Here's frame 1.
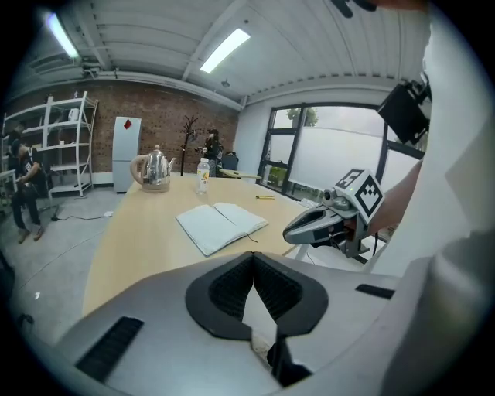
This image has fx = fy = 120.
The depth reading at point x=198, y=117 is 2.69 m.
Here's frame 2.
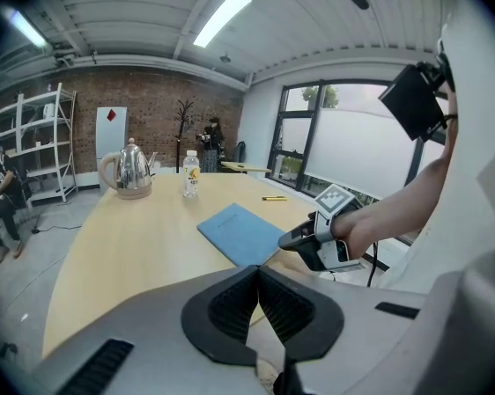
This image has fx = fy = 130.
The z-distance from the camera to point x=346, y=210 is 0.20 m.
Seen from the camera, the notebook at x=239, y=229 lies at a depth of 0.35 m.
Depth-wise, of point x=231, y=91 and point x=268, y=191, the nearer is point x=268, y=191.
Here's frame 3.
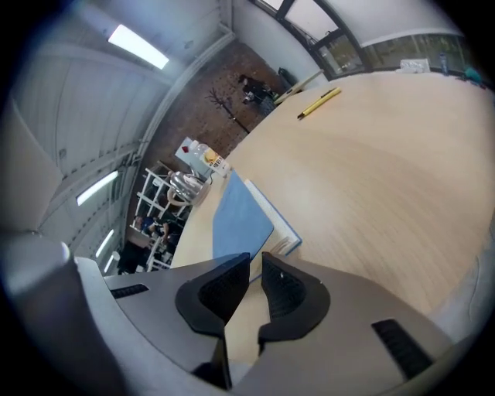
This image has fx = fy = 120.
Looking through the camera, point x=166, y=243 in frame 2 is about 0.29 m away.
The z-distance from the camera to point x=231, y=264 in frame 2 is 0.27 m.
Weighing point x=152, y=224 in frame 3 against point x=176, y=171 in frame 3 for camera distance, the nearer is point x=152, y=224 in frame 3.
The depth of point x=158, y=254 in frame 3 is 3.01 m.
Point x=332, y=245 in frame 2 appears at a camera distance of 0.18 m.
